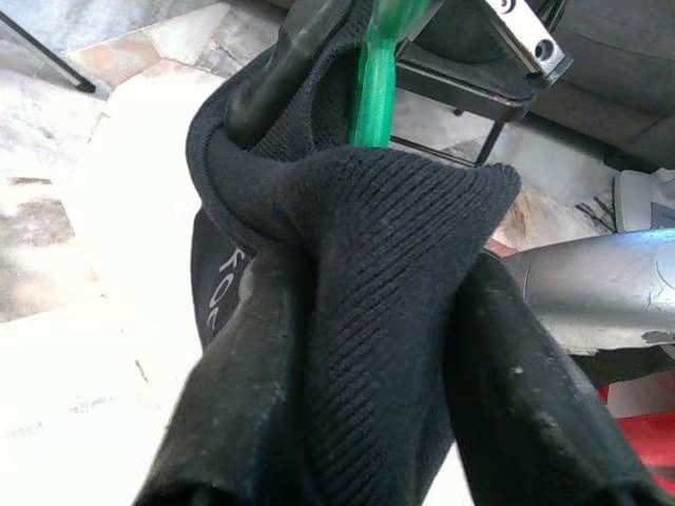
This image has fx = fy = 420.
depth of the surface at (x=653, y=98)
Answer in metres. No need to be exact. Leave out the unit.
0.98
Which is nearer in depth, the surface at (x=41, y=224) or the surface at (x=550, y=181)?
surface at (x=41, y=224)
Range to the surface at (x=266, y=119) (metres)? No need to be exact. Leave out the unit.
0.13
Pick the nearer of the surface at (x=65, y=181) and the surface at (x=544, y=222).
surface at (x=65, y=181)
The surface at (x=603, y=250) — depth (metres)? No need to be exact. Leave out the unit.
0.31
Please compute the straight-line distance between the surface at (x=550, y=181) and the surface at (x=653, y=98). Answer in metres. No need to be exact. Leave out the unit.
0.29
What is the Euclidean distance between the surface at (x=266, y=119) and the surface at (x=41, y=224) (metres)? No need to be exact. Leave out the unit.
0.89
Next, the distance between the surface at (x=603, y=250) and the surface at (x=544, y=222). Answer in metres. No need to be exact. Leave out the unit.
0.88
